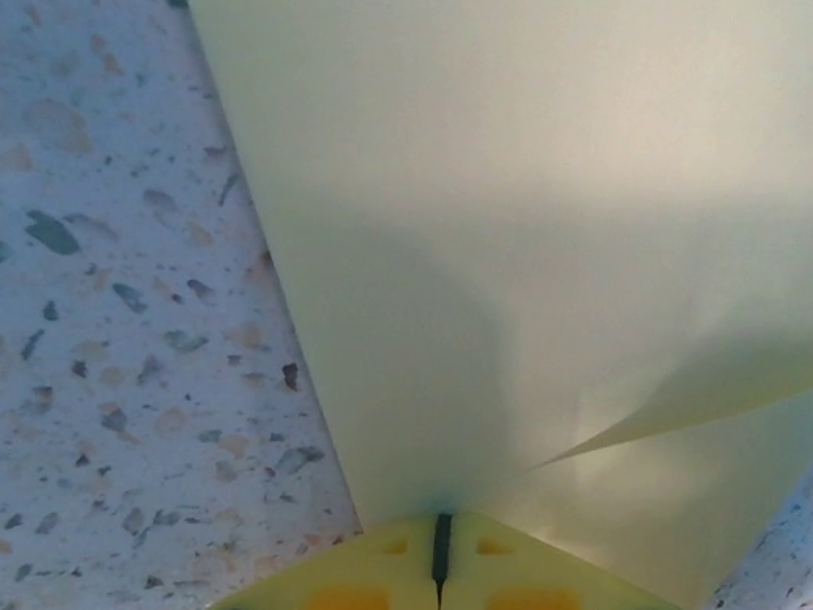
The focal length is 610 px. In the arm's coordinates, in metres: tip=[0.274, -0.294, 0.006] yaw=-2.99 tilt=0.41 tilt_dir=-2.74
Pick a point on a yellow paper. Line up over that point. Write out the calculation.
Yellow paper: pixel (573, 186)
Spot straight below the gripper: (439, 546)
Gap right in the picture ≈ 0.019 m
Gap up in the picture ≈ 0.053 m
Picture right, in the arm's axes = (cos(yaw), sin(yaw)) = (cos(-2.99), sin(-2.99)) = (-0.989, -0.151)
Picture up, in the arm's axes = (-sin(yaw), cos(yaw)) = (0.151, -0.989)
Move = gap right * picture right + gap up * picture up = 0.019 * (-0.989, -0.151) + 0.053 * (0.151, -0.989) = (-0.011, -0.055) m
Target = tip + move = (0.274, -0.294) + (-0.011, -0.055) = (0.263, -0.349) m
Length of the move = sqrt((-0.011)^2 + (-0.055)^2) = 0.056 m
Already lined up (within 0.02 m)? 0.056 >= 0.02, so no
